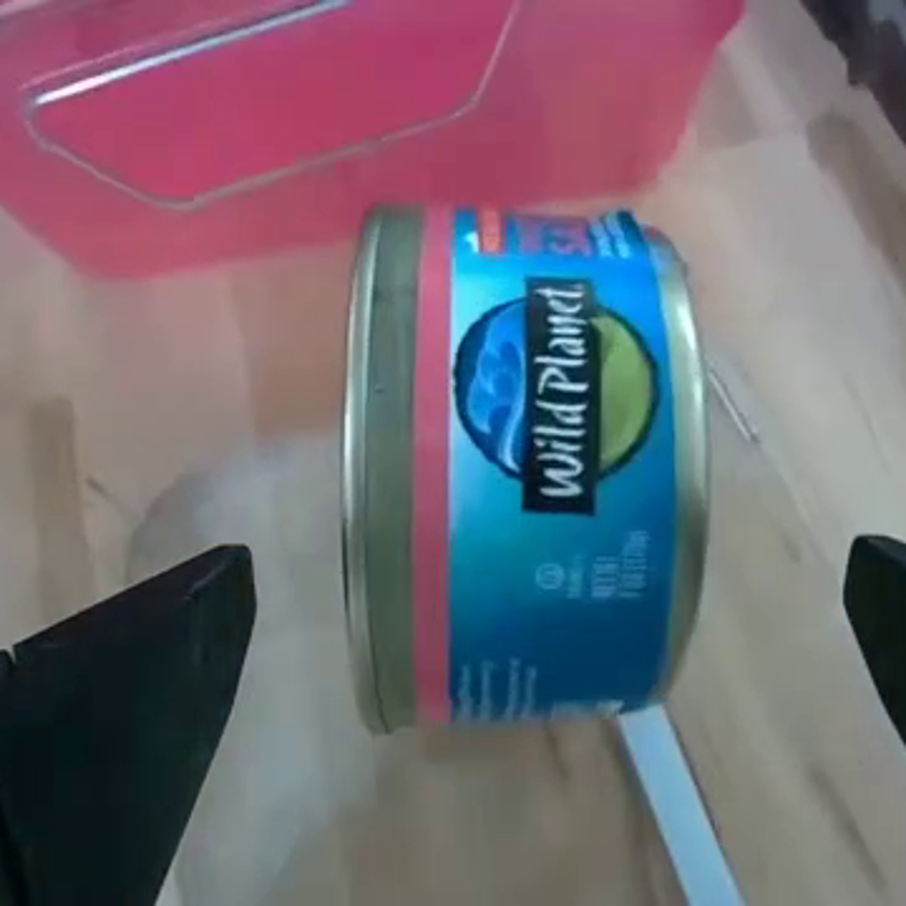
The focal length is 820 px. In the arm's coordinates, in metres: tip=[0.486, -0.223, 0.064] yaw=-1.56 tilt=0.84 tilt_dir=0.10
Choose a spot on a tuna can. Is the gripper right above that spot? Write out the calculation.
Tuna can: pixel (522, 466)
Where the gripper would land: (570, 584)
Gap right in the picture ≈ -0.006 m
Gap up in the picture ≈ 0.010 m
Picture right, in the arm's axes = (cos(yaw), sin(yaw)) = (cos(-1.56), sin(-1.56)) = (0.011, -1.000)
Picture up, in the arm's axes = (-sin(yaw), cos(yaw)) = (1.000, 0.011)
Move = gap right * picture right + gap up * picture up = -0.006 * (0.011, -1.000) + 0.010 * (1.000, 0.011) = (0.010, 0.006) m
New position = tip + move = (0.486, -0.223) + (0.010, 0.006) = (0.496, -0.217) m
Distance to move = sqrt(0.010^2 + 0.006^2) = 0.012 m
Lined up (within 0.02 m)? 0.012 < 0.02, so yes
